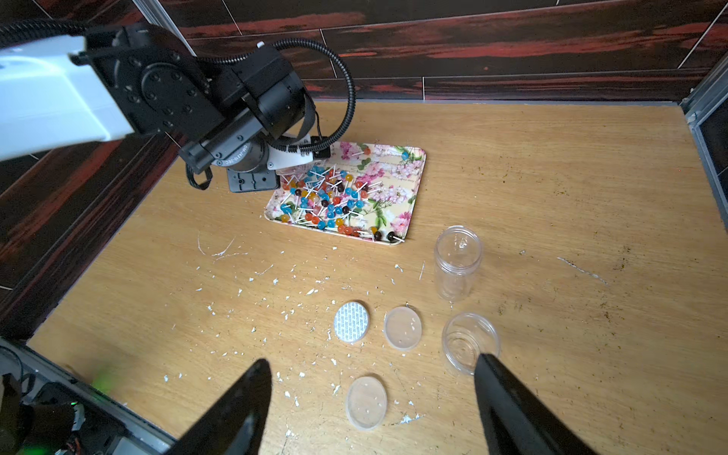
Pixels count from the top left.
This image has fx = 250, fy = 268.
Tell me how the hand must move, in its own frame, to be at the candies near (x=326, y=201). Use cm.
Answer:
8.8 left, then 9.9 down, then 41.4 forward
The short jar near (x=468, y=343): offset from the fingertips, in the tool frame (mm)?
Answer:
133 right, then 200 down, then 181 forward
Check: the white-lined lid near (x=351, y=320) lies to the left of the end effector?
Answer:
Yes.
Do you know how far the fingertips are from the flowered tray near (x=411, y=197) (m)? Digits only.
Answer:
0.397
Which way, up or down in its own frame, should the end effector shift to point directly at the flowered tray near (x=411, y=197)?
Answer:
down
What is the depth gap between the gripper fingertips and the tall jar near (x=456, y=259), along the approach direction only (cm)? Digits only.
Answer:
18.7
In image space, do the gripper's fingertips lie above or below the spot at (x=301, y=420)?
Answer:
Above.
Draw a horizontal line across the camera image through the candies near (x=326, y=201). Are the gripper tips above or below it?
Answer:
Below.
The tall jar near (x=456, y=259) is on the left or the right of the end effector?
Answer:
right
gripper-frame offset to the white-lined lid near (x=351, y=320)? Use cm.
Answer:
2.8 left, then 20.3 down, then 22.1 forward
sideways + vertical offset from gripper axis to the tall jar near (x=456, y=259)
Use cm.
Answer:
10.0 right, then 7.8 down
